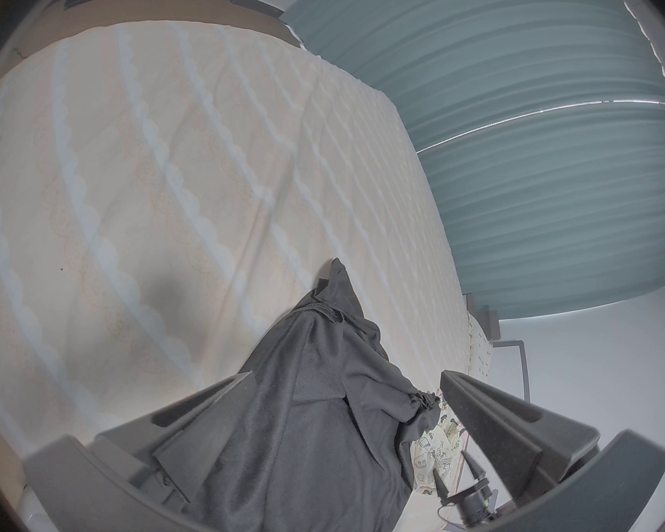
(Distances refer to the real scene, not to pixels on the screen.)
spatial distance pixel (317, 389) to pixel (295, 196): 0.226 meters
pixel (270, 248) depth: 0.202 meters
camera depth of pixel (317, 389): 0.196 meters
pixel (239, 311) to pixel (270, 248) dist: 0.071 meters
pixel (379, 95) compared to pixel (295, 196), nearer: pixel (295, 196)
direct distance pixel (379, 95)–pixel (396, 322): 0.933 meters
